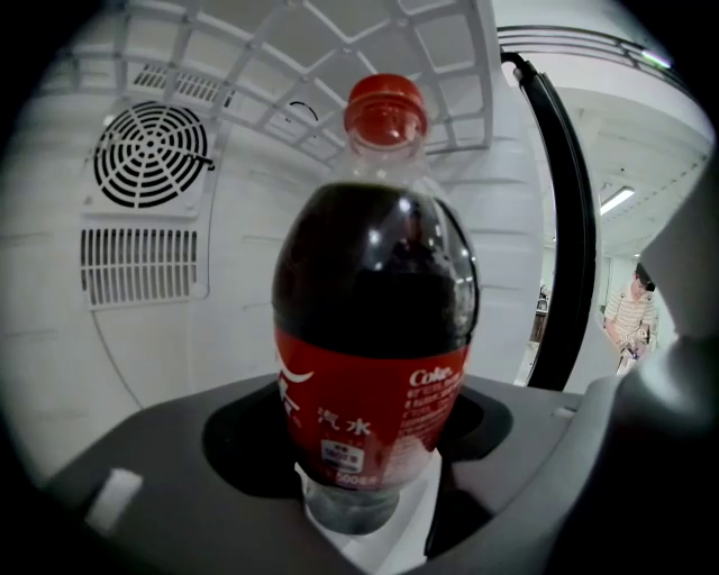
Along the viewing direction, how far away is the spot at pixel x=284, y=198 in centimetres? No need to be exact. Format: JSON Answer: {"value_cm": 14}
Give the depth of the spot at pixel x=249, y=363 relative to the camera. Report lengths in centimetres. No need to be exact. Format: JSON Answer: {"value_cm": 14}
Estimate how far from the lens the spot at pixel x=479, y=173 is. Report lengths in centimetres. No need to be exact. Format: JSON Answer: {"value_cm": 10}
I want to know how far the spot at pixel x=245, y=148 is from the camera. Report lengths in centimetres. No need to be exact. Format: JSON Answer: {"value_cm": 10}
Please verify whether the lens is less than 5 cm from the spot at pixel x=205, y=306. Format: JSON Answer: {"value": false}
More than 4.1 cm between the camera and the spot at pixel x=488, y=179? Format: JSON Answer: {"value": true}
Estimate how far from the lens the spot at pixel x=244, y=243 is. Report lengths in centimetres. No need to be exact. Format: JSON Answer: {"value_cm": 12}
